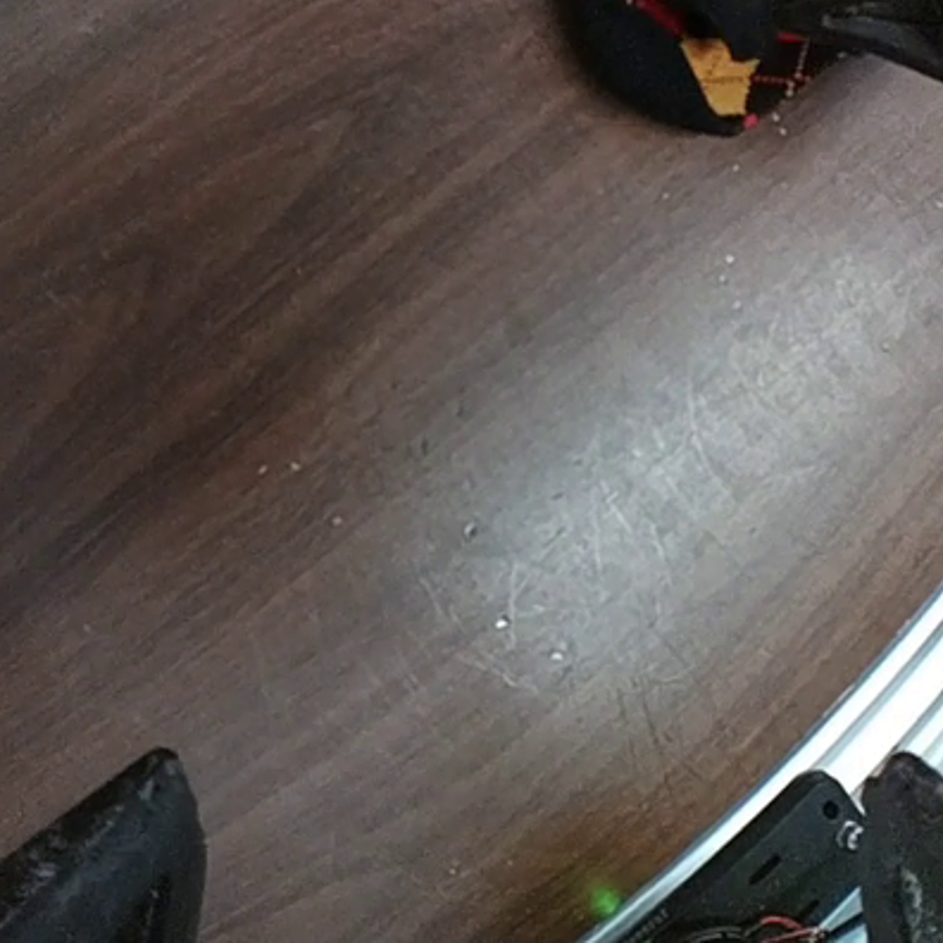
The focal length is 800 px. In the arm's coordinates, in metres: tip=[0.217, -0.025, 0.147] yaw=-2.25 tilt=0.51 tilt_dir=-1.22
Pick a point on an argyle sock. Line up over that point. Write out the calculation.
Argyle sock: pixel (679, 36)
Where the gripper would land: (395, 579)
Error right in the picture ≈ 0.084 m
Error up in the picture ≈ 0.170 m
Picture right, in the arm's axes = (cos(yaw), sin(yaw)) = (cos(-2.25), sin(-2.25)) = (-0.628, -0.778)
Picture up, in the arm's axes = (-sin(yaw), cos(yaw)) = (0.778, -0.628)
Move = error right × picture right + error up × picture up = 0.084 × (-0.628, -0.778) + 0.170 × (0.778, -0.628) = (0.080, -0.172) m
New position = tip + move = (0.217, -0.025) + (0.080, -0.172) = (0.297, -0.197) m
Length of the move = √(0.080² + (-0.172)²) = 0.190 m
Lined up already (within 0.02 m)? 0.190 ≥ 0.02, so no
